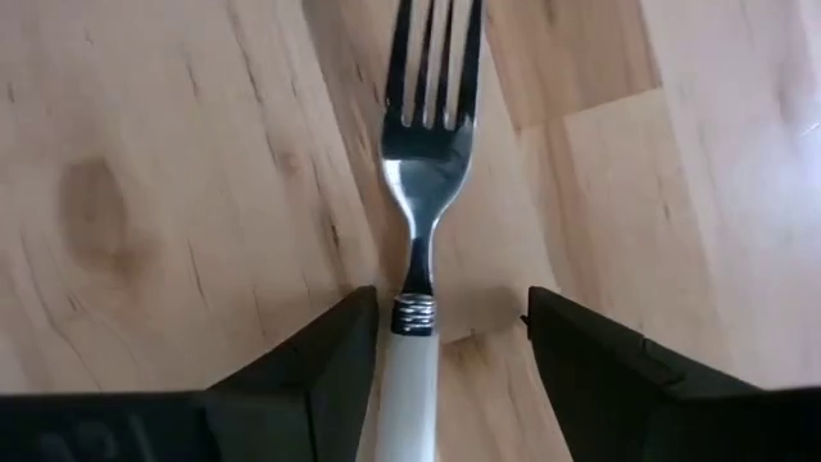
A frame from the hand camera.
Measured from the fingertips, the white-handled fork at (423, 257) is 15 mm away.
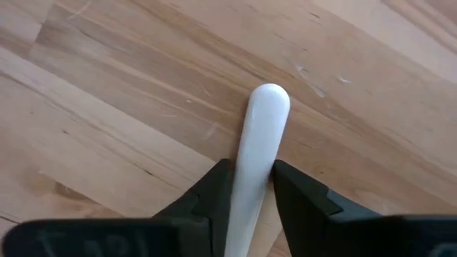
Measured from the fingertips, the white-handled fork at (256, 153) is 18 mm away.
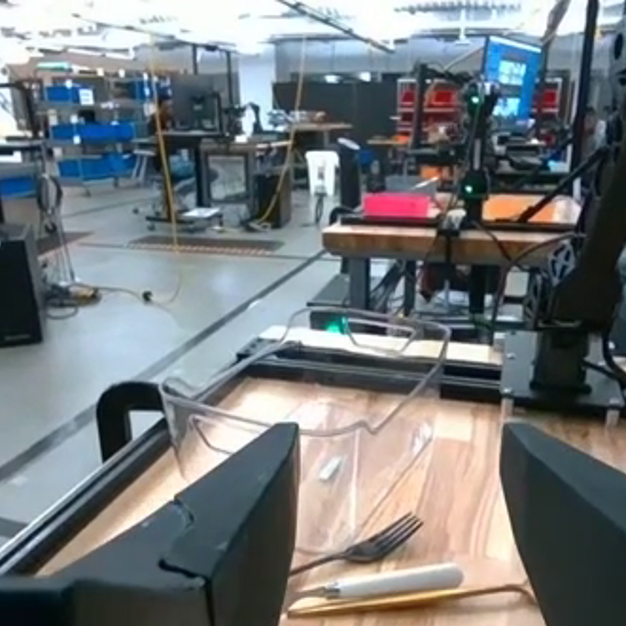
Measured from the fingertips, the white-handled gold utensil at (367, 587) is 329 mm away.
